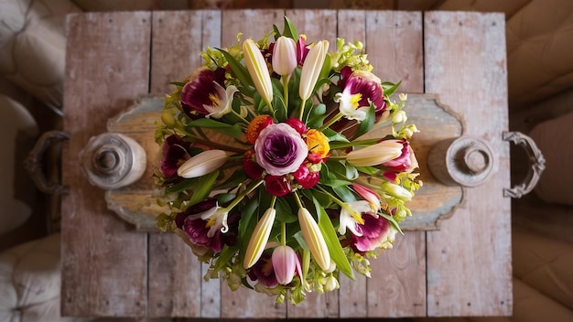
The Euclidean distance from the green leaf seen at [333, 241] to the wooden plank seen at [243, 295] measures 14.5 inches.
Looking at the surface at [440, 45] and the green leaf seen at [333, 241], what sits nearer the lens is the green leaf seen at [333, 241].
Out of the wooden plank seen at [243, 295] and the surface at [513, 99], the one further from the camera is the surface at [513, 99].
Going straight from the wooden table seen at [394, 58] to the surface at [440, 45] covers 3.6 inches.
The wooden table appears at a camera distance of 42.6 inches.
